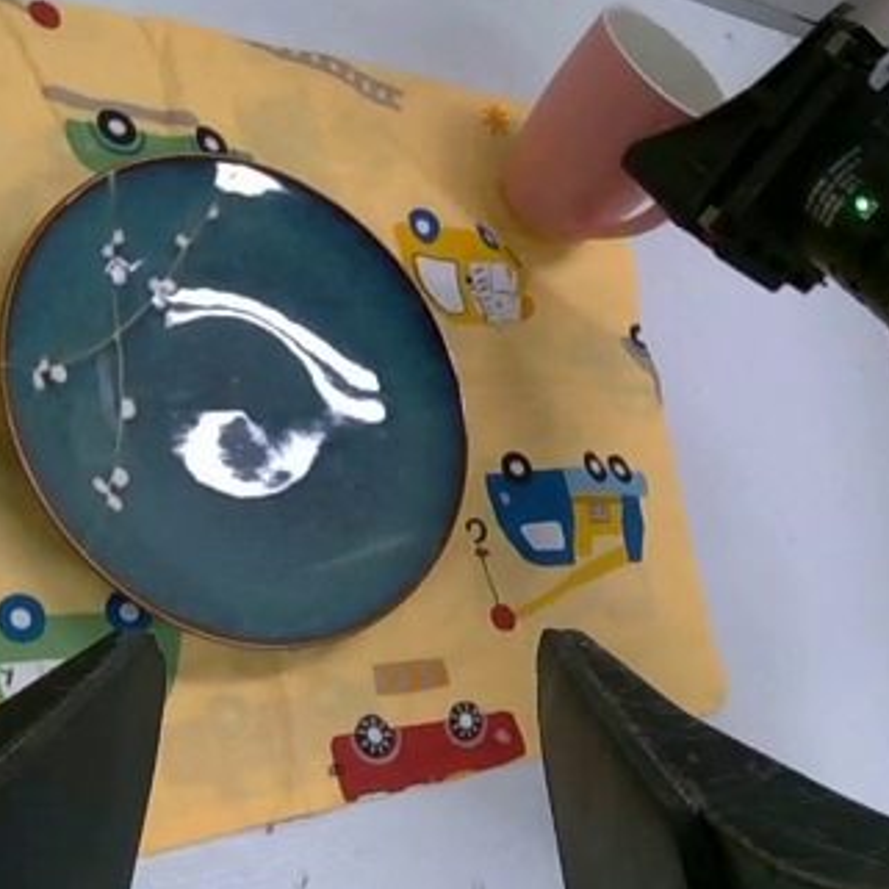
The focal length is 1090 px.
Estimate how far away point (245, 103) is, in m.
0.514
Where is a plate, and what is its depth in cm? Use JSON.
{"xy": [231, 391], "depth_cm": 46.5}
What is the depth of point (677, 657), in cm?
59.0
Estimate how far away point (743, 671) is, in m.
0.620
